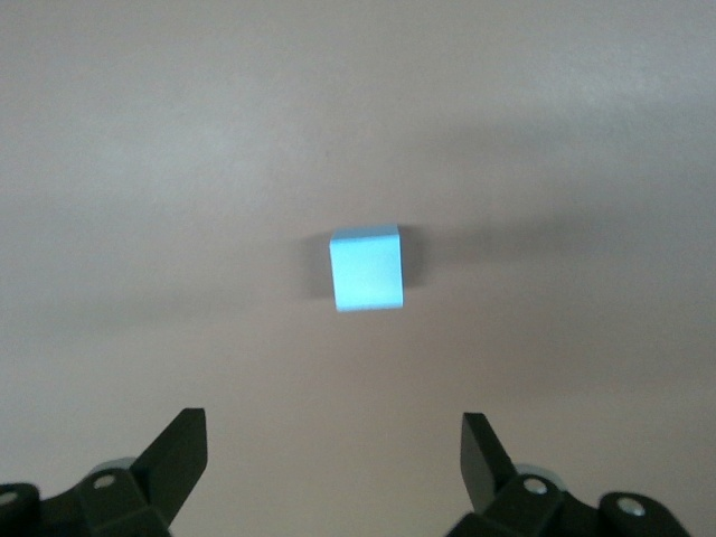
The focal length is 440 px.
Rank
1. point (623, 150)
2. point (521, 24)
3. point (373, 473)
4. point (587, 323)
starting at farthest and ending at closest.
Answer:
point (373, 473)
point (587, 323)
point (623, 150)
point (521, 24)

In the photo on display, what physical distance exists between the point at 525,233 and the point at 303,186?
0.213 m

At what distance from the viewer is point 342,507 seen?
19.90 inches

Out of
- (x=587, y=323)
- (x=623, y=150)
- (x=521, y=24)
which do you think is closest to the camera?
(x=521, y=24)

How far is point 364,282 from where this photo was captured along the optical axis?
1.217 feet

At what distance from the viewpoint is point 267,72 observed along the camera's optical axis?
0.374 metres

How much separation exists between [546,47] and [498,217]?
14.8 centimetres

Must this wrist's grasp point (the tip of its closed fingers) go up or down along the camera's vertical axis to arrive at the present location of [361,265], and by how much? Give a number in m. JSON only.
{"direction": "up", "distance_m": 0.069}

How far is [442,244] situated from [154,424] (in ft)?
1.213

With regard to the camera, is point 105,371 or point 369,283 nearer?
point 369,283

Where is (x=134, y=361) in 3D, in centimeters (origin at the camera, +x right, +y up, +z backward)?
(-24.0, -9.4, -45.7)

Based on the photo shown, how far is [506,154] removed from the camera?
38.9 centimetres

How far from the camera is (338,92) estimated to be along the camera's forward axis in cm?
37.8

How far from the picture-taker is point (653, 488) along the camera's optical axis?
48.7cm

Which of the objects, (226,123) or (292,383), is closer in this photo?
(226,123)

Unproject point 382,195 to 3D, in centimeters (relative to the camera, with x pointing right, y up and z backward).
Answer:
(1.9, 7.2, -40.3)

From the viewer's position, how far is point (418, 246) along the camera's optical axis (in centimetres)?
41.6

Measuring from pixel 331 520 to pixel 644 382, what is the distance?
1.256 ft

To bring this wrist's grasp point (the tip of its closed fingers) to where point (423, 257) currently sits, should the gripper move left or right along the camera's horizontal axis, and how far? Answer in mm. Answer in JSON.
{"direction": "right", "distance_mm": 70}

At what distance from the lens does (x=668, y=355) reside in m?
0.441

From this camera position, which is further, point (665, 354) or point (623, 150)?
point (665, 354)

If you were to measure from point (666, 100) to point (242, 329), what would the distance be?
44.5 centimetres

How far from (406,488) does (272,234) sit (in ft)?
1.068

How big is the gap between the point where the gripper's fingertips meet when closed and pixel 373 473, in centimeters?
36.7

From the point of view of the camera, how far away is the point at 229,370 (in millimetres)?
458

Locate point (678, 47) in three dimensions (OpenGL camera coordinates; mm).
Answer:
(266, 189, -361)

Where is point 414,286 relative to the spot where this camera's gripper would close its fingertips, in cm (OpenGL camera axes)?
(6.2, 4.9, -26.3)
